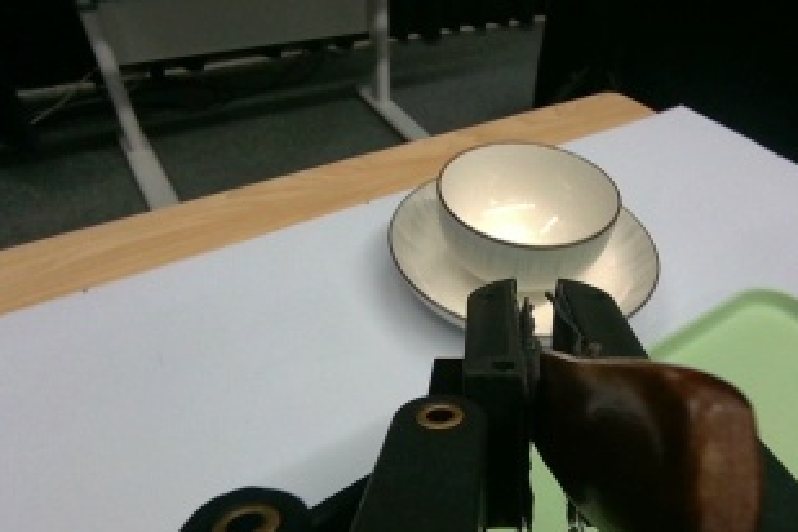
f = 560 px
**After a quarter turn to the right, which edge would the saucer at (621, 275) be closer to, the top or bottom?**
bottom

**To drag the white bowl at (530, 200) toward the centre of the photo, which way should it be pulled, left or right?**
left

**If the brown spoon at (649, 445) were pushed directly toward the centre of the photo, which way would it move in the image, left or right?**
left

